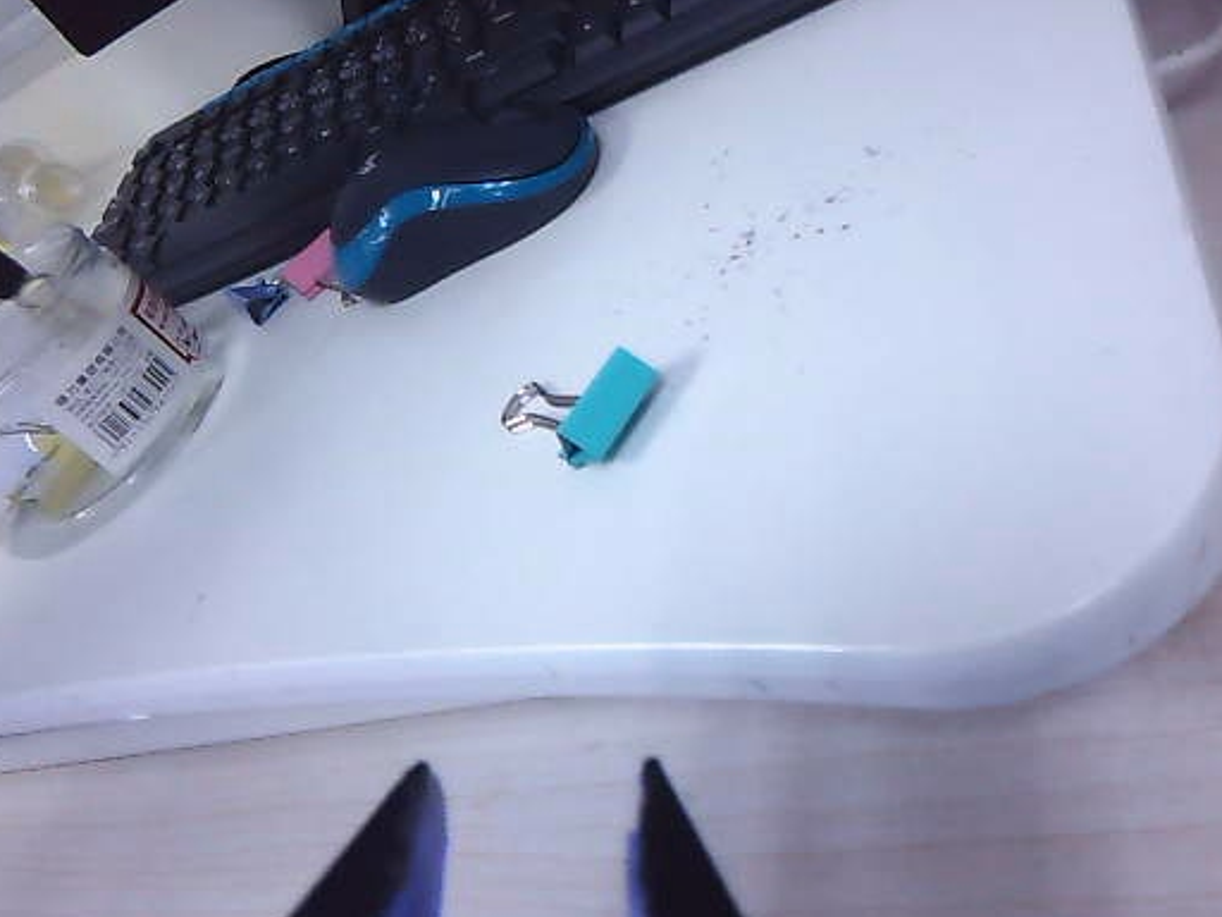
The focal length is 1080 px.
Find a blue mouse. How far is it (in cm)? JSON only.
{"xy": [454, 187], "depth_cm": 33.8}
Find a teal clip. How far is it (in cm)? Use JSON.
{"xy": [602, 414], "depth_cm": 24.2}
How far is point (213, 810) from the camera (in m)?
0.313
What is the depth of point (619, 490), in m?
0.239
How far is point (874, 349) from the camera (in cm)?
22.8
